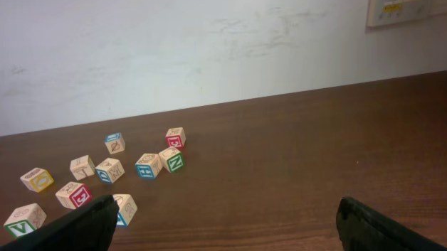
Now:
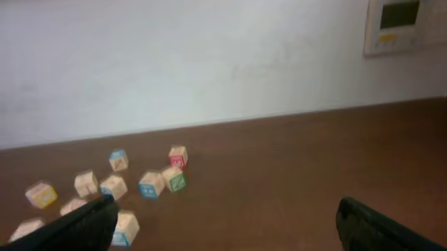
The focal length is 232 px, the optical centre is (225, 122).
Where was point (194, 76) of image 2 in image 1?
[191, 55]
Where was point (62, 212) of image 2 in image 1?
[58, 196]
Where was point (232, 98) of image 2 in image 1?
[230, 78]
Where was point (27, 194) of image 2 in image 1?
[22, 178]
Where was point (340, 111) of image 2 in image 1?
[343, 89]
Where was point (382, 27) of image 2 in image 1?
out of view
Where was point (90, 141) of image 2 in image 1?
[86, 127]
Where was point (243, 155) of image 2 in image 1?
[243, 134]
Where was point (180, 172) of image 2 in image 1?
[178, 152]
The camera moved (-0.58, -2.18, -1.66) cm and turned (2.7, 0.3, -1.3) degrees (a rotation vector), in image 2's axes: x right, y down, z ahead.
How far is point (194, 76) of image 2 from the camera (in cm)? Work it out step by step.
Same point in image 1: (191, 55)
Lens distortion: small
With the camera's turn undone = (191, 55) rotated by (-2.7, -0.3, 1.3) degrees = (192, 66)
Parallax in y = 66 − 76 = -10 px
Pixels from centre = 66 − 122 = -56 px
Depth = (focal length × move down − pixels from centre × move ahead) / parallax = (232 × (-2.18) − (-56) × (-1.66)) / (-10) = (-505.76 − 92.96) / (-10) = -598.72 / (-10) = 59.9 cm
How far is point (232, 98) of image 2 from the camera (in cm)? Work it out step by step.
Same point in image 1: (230, 78)
Lens distortion: small
With the camera's turn undone = (230, 78) rotated by (-2.7, -0.3, 1.3) degrees = (230, 89)
Parallax in y = 89 − 98 = -9 px, too small to triangulate
Estimated depth ≈ 62.4 cm
